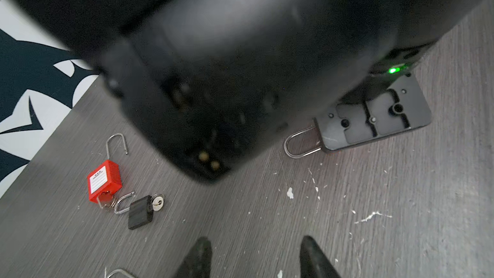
With respect to the long-shackled padlock seen at (x=132, y=277), does a leftward slide of the gripper in the camera image move it away from it or toward it? Return JSON.
Answer: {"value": "toward it"}
If the gripper must move toward the red padlock seen at (x=104, y=184), should it shift right or left in this view? Return JSON.
Answer: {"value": "left"}
To nudge the long-shackled padlock seen at (x=132, y=277) with the gripper, which way should the gripper head, right or left, from the camera's view? Return JSON.
Answer: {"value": "left"}
To tow the red padlock seen at (x=104, y=184) further from the centre of the photo, which side of it should the rope be tied to, left or right? Return JSON.
Answer: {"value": "left"}
